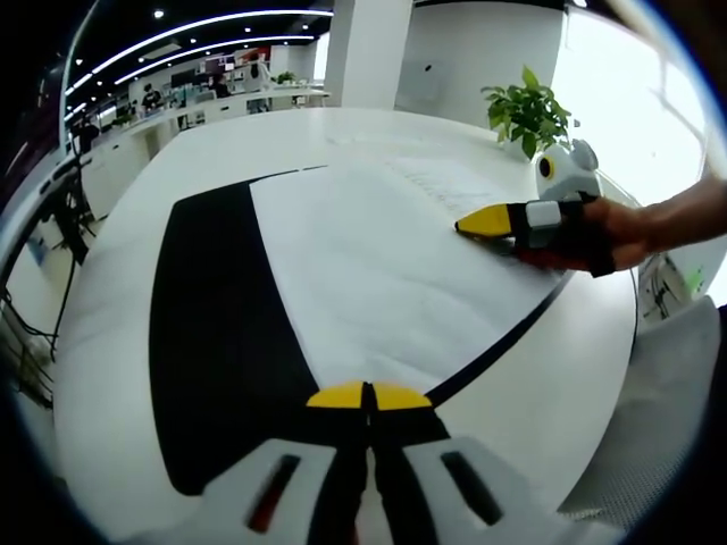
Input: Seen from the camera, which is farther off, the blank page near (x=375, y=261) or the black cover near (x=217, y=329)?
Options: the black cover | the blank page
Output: the blank page
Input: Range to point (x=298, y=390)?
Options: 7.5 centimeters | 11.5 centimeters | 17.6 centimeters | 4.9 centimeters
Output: 11.5 centimeters
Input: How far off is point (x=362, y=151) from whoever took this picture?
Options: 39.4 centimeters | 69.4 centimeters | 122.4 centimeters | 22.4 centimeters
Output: 39.4 centimeters
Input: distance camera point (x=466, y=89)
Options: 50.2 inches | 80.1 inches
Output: 80.1 inches
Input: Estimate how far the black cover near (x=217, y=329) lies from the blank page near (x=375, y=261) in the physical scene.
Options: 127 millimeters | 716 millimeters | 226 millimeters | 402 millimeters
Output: 127 millimeters
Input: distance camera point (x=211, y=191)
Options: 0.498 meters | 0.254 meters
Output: 0.254 meters
